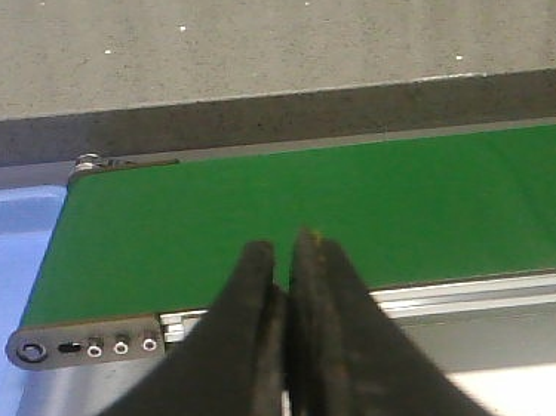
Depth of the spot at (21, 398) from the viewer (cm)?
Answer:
41.4 centimetres.
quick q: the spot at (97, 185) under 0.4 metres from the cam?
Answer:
No.
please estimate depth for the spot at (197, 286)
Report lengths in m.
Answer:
0.407 metres.
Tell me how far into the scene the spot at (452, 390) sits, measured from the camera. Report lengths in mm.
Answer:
77 millimetres.
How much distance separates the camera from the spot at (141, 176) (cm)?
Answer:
50.1 centimetres.
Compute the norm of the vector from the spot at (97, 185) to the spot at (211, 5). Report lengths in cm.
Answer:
28.5 centimetres.
